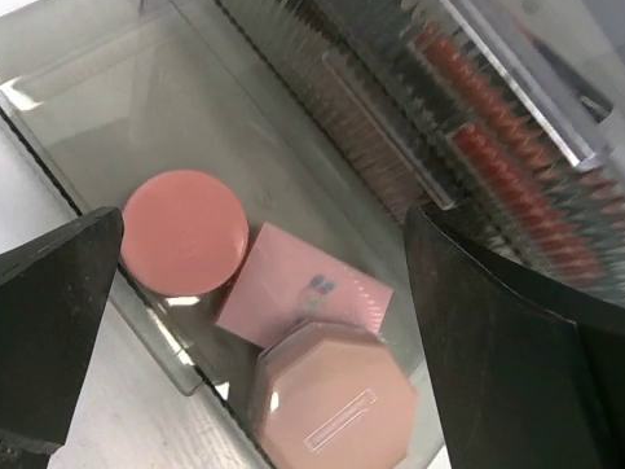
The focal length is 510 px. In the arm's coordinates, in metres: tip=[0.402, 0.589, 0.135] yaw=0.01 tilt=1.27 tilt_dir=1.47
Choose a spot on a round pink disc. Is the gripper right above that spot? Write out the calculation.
Round pink disc: at (185, 222)
Going straight down, the gripper lands at: (208, 264)
Offset right in the picture ≈ -0.012 m
Offset up in the picture ≈ 0.017 m
Picture right, in the arm's axes = (cos(yaw), sin(yaw)) = (cos(0.01), sin(0.01)) = (1.000, 0.010)
Picture up, in the arm's axes = (-sin(yaw), cos(yaw)) = (-0.010, 1.000)
Move = offset right × picture right + offset up × picture up = -0.012 × (1.000, 0.010) + 0.017 × (-0.010, 1.000) = (-0.012, 0.017) m
Target = tip + move = (0.402, 0.589) + (-0.012, 0.017) = (0.390, 0.606) m
Length of the move = √((-0.012)² + 0.017²) = 0.021 m
Lined up (within 0.02 m)? 0.021 ≥ 0.02, so no
